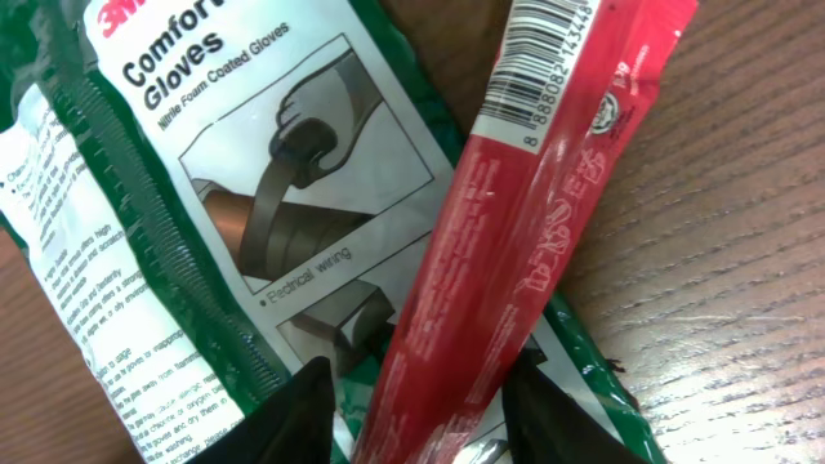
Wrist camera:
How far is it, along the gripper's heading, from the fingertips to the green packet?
1.0 inches forward.

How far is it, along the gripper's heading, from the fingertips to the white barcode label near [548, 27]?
0.3 inches forward.

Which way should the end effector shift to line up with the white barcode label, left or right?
Confirmed: right.

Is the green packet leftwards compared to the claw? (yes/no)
yes

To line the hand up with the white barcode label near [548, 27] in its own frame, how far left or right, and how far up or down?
It's 0.9 inches right and 2.8 inches up in the gripper's frame.

